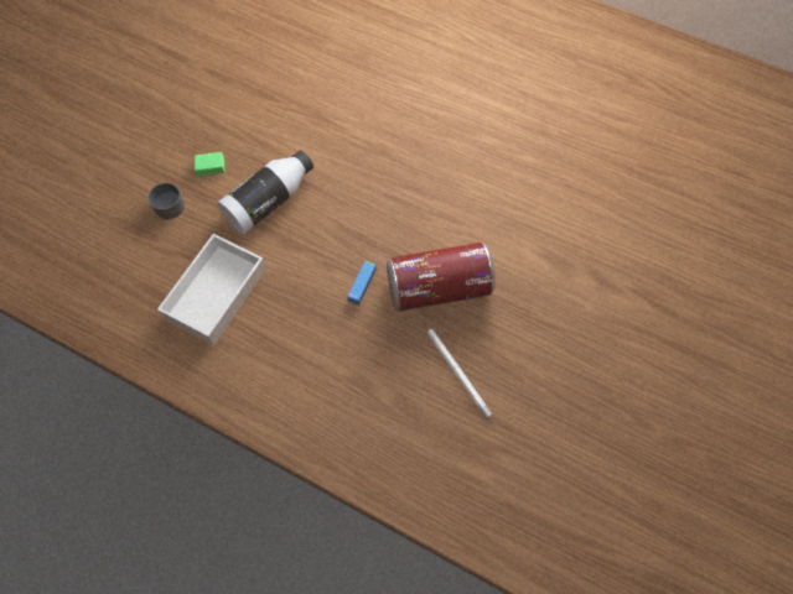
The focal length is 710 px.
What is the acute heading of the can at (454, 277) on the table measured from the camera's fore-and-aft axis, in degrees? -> Roughly 78°.
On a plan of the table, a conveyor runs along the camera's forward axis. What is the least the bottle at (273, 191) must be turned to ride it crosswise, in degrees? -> Roughly 45°.
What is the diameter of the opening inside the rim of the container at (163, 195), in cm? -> Roughly 3.9 cm.
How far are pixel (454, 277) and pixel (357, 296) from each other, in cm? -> Roughly 12.4 cm.
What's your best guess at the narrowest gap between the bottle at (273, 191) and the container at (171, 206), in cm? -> Roughly 5.2 cm.
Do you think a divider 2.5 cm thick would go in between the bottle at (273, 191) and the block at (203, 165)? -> Yes.
